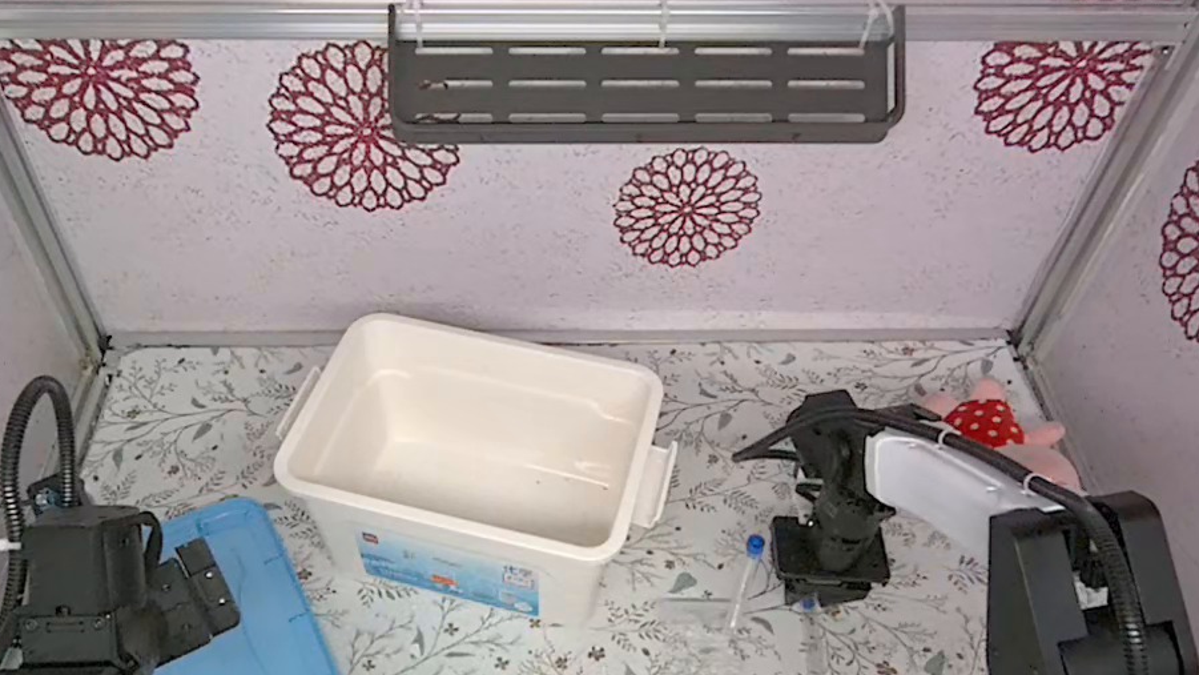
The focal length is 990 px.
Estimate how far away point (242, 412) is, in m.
1.167
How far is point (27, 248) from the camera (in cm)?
112.7
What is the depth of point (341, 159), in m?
1.093
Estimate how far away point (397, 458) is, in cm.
112.5
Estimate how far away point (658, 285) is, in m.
1.242
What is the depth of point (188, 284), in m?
1.208
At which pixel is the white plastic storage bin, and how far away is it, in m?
(425, 462), 1.116 m
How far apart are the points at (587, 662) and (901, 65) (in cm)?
63.6
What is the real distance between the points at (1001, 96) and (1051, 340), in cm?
35.9
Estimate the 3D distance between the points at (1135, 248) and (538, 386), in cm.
68.7
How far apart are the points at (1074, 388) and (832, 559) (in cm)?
58.4
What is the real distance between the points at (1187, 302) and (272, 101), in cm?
96.5
